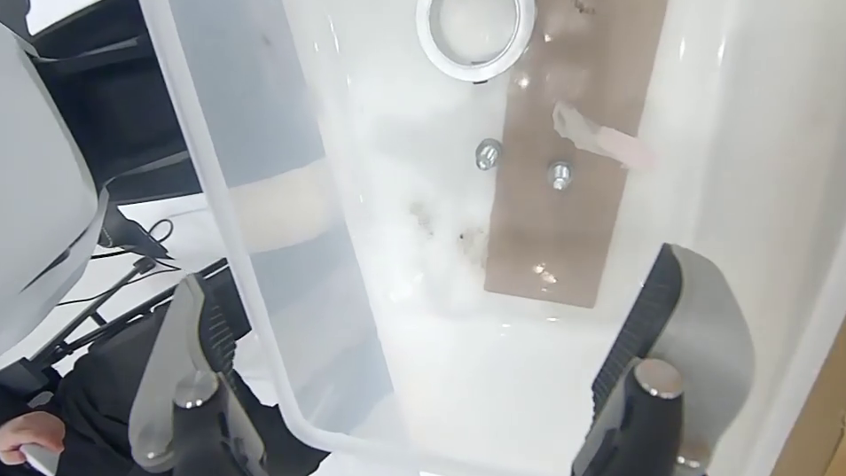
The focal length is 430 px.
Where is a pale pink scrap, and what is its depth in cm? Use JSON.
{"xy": [612, 137], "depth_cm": 19.2}
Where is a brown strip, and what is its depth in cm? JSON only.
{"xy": [592, 66], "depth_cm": 18.1}
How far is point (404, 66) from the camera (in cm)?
20.2
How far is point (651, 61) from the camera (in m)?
0.174
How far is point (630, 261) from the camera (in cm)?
21.8
